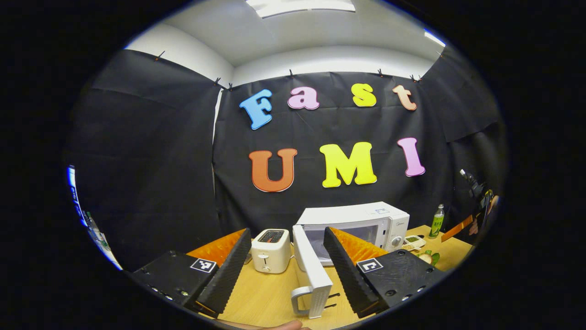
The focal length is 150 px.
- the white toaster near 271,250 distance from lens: 40 cm
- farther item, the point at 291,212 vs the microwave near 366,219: the point at 291,212
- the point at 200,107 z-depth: 78 cm
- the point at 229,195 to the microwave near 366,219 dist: 78 cm
